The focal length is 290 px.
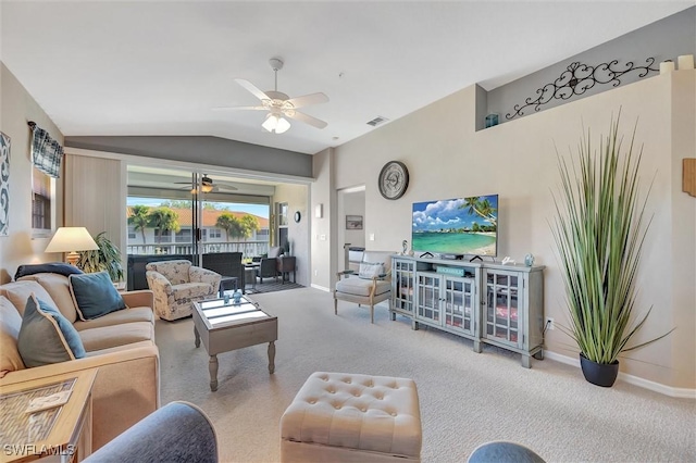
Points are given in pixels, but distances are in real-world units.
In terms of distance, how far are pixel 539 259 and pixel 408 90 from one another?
8.22ft

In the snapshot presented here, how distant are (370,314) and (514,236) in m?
2.20

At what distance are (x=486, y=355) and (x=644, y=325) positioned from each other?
129 centimetres

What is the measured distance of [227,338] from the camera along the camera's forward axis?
2318 millimetres

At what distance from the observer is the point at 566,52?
9.68ft

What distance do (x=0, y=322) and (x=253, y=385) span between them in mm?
1561

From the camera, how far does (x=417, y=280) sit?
12.2 ft

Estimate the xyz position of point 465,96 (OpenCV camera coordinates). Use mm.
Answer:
(1512, -1734, 3658)

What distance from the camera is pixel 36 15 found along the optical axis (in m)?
1.88

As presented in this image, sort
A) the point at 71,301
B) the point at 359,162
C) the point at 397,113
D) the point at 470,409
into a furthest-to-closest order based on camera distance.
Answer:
the point at 359,162 > the point at 397,113 > the point at 71,301 > the point at 470,409

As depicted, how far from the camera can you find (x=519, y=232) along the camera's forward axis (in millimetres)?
3189

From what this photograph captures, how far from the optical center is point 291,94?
138 inches

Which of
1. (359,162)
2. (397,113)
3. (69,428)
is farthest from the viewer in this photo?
(359,162)

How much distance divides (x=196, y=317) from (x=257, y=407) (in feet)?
3.91

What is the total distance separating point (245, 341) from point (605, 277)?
3035 mm

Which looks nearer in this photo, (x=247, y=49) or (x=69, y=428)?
(x=69, y=428)

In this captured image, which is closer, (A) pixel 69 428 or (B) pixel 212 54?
(A) pixel 69 428

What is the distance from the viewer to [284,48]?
2.62m

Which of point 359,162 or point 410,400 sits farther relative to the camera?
point 359,162

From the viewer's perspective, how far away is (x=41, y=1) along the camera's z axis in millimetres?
1780

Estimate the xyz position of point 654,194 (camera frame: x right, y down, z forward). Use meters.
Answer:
(2.52, -0.31, 2.35)

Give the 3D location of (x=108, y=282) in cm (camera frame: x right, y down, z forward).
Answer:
(-238, 50, 283)

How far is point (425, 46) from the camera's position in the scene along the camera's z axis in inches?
106
